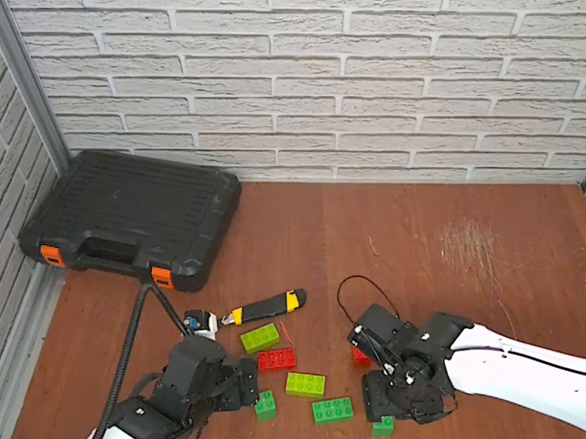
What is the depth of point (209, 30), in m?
0.992
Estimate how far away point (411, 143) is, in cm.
119.9
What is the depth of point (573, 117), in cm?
114.2
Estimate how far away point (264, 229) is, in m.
1.151
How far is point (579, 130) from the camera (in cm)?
116.7
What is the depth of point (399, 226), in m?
1.158
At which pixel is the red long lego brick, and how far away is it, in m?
(267, 360), 0.940 m
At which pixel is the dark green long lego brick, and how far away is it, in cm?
(330, 412), 88.6 cm
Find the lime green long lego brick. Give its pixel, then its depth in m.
(259, 338), 0.969 m
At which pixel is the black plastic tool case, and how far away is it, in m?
(168, 223), 1.057 m
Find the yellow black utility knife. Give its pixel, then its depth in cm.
(290, 300), 102.3 cm
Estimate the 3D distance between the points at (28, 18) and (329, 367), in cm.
81.9
